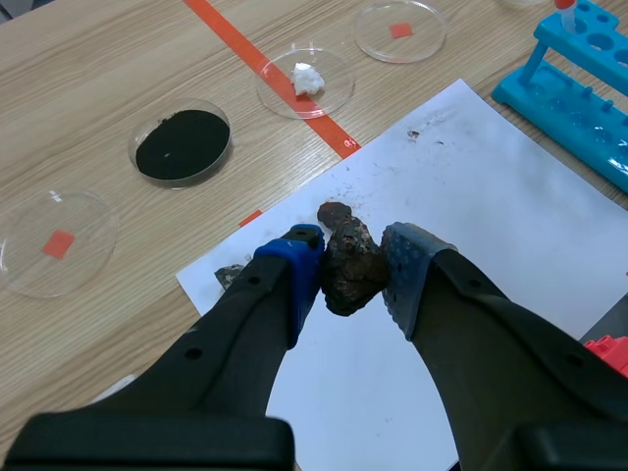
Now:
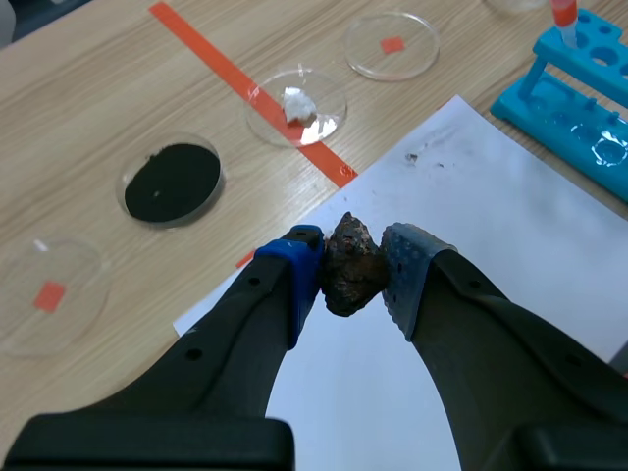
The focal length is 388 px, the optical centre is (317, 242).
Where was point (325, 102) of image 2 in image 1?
[333, 79]
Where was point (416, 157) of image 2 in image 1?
[418, 134]
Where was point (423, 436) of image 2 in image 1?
[409, 388]
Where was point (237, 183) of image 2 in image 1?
[245, 149]
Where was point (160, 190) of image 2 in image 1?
[170, 152]
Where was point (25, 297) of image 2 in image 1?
[34, 244]
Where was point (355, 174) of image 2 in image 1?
[358, 146]
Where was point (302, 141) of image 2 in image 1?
[309, 114]
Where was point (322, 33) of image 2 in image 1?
[334, 16]
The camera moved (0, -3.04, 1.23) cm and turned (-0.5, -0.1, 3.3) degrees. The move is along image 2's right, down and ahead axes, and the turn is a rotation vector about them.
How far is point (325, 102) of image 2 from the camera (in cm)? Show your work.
Match in image 1: (333, 79)
Lens distortion: small
Corrected for the turn = (333, 79) rotated by (0.5, 0.1, -3.3) degrees = (324, 74)
Shift in y = 74 - 102 = -28 px
Pixels from centre = 74 - 242 = -168 px
Depth = (focal length × move down - pixels from centre × move ahead) / shift = (388 × (-3.04) - (-168) × 1.23) / (-28) = (-1179.52 - (-206.64)) / (-28) = -972.88 / (-28) = 34.7 cm
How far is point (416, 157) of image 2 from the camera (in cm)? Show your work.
Match in image 1: (418, 134)
Lens distortion: small
Corrected for the turn = (418, 134) rotated by (0.5, 0.1, -3.3) degrees = (412, 125)
Shift in y = 125 - 157 = -32 px
Pixels from centre = 125 - 242 = -117 px
Depth = (focal length × move down - pixels from centre × move ahead) / shift = (388 × (-3.04) - (-117) × 1.23) / (-32) = (-1179.52 - (-143.91)) / (-32) = -1035.61 / (-32) = 32.4 cm
